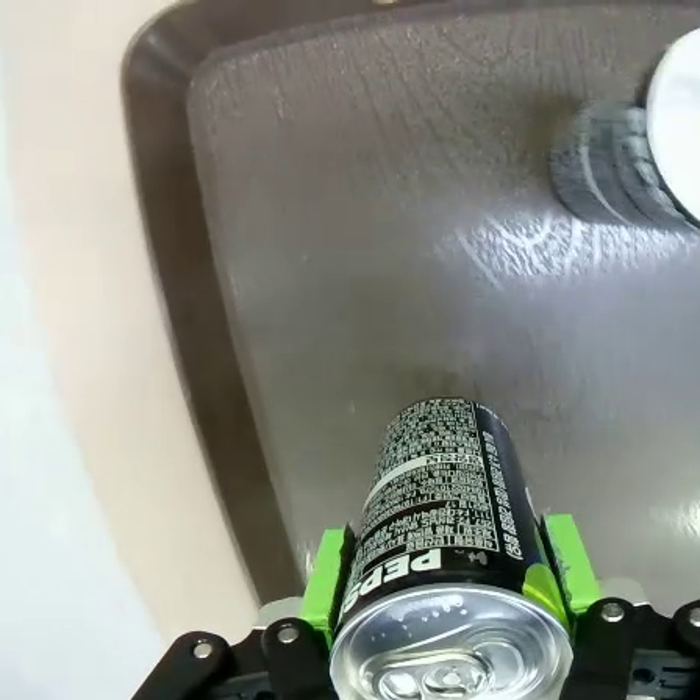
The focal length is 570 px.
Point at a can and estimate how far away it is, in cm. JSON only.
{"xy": [450, 647], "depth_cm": 10.1}
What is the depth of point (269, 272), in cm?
23.5
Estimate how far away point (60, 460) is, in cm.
27.1
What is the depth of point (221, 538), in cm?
28.0
